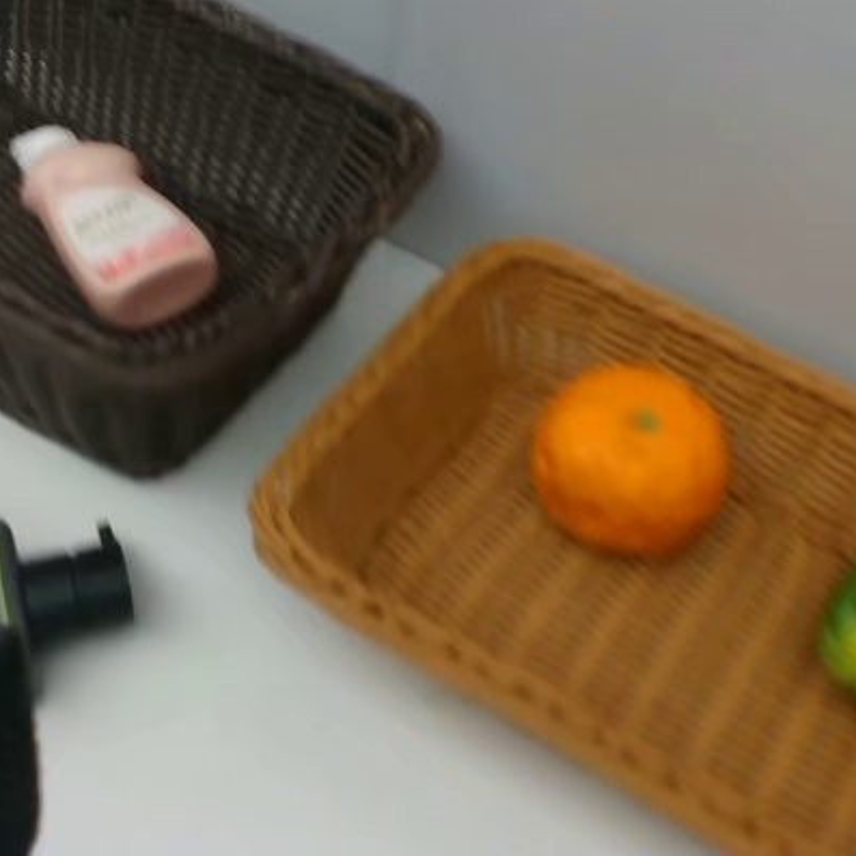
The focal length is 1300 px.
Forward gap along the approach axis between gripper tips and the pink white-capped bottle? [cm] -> 39.8 cm
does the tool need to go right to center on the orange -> yes
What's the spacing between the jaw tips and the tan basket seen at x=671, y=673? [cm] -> 38.4 cm
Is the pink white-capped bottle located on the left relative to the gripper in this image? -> yes
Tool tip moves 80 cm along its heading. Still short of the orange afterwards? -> no
